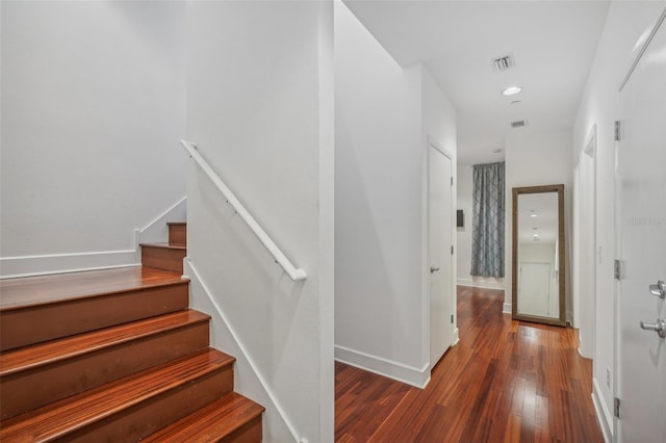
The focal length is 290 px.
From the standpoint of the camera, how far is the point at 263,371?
1629mm

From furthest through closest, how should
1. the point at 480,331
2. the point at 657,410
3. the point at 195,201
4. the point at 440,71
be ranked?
the point at 480,331
the point at 440,71
the point at 195,201
the point at 657,410

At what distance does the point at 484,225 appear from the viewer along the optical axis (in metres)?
6.16

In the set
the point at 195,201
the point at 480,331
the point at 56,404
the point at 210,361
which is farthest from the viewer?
the point at 480,331

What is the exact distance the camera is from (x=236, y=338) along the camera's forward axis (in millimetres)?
1759

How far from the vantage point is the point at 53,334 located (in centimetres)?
150

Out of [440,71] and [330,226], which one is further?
[440,71]

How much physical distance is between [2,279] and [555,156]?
20.1 ft

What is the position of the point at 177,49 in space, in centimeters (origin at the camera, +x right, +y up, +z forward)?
(-176, 195, 329)

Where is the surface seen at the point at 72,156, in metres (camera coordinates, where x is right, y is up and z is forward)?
(-2.29, 0.57, 2.55)

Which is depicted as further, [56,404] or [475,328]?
[475,328]

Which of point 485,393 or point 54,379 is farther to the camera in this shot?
point 485,393

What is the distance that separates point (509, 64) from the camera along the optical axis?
2521 mm

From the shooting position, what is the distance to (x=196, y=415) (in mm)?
1494

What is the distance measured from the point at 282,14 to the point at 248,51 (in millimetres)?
317

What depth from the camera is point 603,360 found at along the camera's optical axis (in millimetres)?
2057

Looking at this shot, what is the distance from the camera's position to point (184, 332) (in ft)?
5.79

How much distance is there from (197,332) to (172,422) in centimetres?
50

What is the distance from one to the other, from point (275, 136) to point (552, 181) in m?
4.24

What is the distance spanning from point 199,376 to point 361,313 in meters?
1.59

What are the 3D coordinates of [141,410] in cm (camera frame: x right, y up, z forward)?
(-87, -86, 132)

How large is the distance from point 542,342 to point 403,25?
11.8ft

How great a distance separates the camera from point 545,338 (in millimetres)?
3451
